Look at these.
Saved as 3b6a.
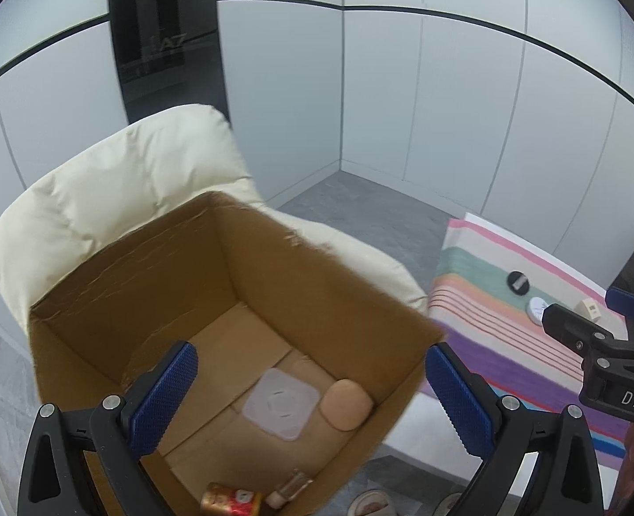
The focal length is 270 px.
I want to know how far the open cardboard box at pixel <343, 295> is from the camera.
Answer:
235 mm
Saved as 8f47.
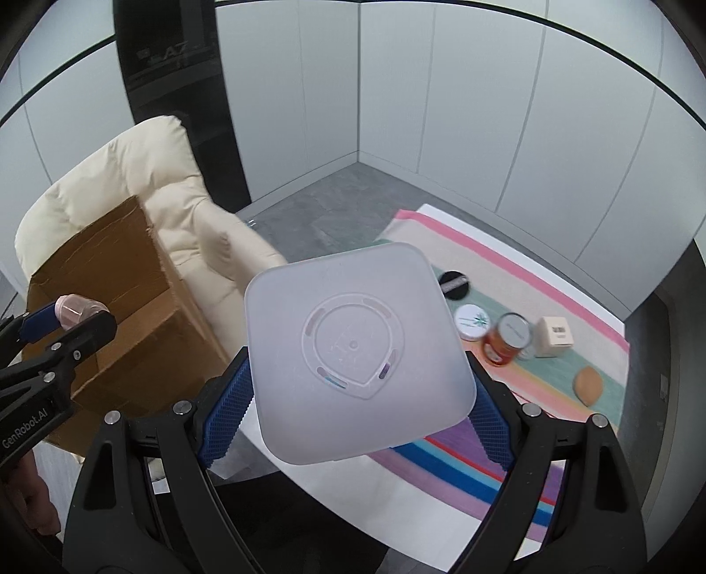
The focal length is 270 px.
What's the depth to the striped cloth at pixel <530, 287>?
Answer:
424 mm
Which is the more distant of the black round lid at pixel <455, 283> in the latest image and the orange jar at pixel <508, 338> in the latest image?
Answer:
the black round lid
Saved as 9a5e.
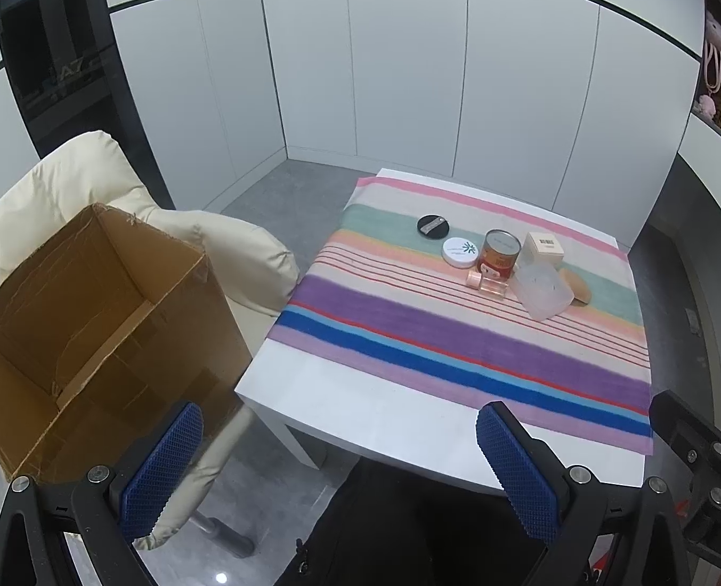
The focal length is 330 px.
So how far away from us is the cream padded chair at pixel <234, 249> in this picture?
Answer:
443 mm
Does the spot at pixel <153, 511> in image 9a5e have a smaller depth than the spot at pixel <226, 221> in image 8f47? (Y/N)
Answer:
Y
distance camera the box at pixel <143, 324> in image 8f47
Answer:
406 mm
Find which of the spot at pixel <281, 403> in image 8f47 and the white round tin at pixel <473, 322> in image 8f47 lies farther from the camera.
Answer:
the white round tin at pixel <473, 322> in image 8f47
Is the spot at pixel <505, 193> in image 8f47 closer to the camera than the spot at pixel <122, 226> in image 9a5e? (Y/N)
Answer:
N
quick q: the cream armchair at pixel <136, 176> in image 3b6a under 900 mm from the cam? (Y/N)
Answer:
Y
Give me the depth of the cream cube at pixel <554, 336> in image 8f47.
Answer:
312 mm
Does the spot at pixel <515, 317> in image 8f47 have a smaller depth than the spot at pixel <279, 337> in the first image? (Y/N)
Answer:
Y
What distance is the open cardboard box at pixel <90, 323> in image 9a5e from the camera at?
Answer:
407 mm
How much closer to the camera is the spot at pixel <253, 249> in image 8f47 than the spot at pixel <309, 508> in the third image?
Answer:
253 mm
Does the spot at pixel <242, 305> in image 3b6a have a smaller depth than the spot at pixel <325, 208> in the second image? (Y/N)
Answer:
Y
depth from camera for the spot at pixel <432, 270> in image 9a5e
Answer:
478 mm
